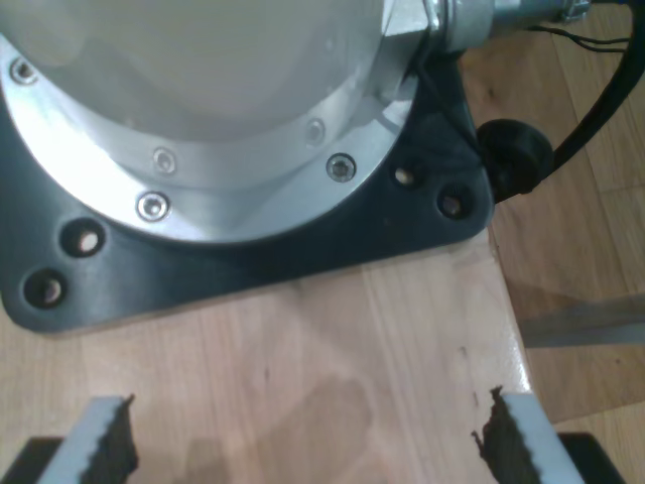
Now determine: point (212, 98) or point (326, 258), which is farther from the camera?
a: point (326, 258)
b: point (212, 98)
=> a
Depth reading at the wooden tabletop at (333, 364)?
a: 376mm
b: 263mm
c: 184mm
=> c
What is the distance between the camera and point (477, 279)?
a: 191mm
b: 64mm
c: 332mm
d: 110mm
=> a
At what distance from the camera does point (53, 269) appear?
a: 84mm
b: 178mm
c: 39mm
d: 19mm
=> b
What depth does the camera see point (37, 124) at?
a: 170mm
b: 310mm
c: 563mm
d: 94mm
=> a
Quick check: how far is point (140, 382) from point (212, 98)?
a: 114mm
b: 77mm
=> a
